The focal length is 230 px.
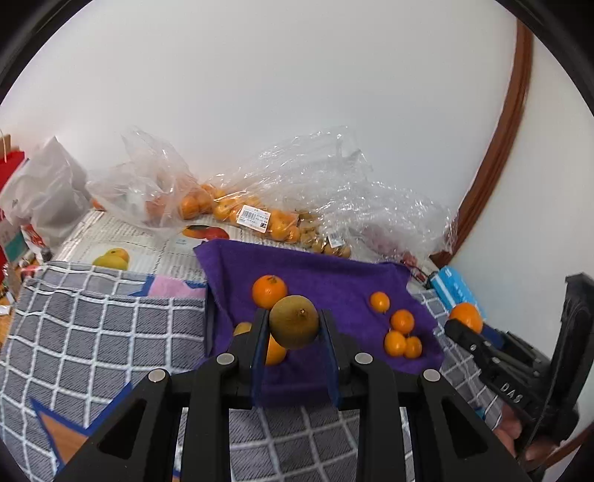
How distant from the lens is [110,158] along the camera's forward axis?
1.114ft

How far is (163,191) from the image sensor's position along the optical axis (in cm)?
25.5

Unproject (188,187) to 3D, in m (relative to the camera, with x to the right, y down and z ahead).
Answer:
(-0.167, -0.113, 0.326)

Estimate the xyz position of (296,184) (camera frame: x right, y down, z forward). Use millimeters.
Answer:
(6, -137, 413)

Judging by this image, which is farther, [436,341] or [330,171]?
[330,171]

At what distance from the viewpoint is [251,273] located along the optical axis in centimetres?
31.4

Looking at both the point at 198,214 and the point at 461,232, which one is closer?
the point at 198,214

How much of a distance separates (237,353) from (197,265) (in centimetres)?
24.7

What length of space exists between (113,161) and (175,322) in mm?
402

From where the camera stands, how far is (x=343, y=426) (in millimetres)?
187

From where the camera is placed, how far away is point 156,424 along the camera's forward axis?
4.3 cm

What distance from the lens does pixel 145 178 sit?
236 mm

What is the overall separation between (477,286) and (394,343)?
20.54 inches

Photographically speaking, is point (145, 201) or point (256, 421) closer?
point (256, 421)

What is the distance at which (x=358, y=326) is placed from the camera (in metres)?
0.309

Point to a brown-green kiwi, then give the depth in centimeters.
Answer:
[294, 322], 10.7 centimeters

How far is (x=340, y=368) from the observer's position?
7.2 cm

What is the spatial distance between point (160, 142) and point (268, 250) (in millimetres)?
213
